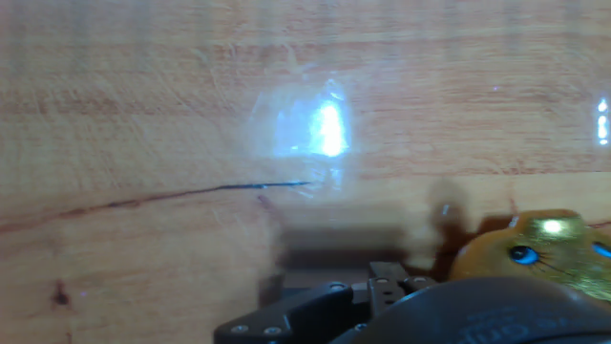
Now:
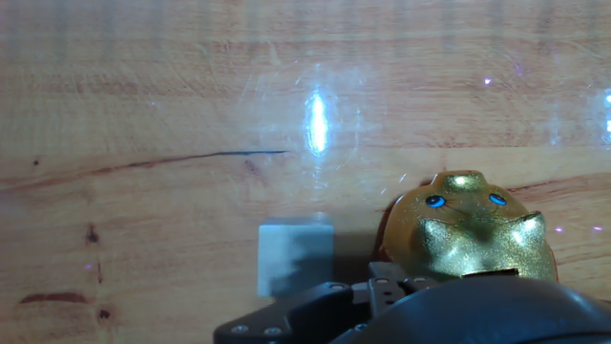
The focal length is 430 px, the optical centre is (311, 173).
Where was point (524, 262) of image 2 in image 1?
out of view
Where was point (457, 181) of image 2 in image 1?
[549, 226]
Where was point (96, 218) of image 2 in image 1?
[66, 273]
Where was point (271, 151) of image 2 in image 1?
[290, 183]
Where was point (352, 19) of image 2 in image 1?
[390, 14]
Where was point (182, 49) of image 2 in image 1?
[175, 55]
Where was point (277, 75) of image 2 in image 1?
[296, 86]
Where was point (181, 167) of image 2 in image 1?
[176, 206]
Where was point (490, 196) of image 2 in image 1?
[593, 245]
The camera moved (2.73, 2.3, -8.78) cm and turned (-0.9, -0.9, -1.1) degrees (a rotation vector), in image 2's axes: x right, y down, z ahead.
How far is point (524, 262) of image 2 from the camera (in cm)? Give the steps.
Match in image 1: out of view, so can't triangulate
Estimated depth: about 29.0 cm
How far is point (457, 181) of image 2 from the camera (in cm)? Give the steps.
Match in image 1: (549, 226)
Lens distortion: small
Without the rotation = (549, 226) rotated by (0.9, 0.9, 1.1) degrees = (556, 224)
Shift in x = 556 - 457 = 99 px
Pixels from centre = 556 - 311 = 245 px
Depth = (focal length * move right - pixels from centre * move ahead) / shift = (430 * 2.73 - 245 * (-8.78)) / 99 = (1173.9 - (-2151.1)) / 99 = 3325 / 99 = 33.6 cm
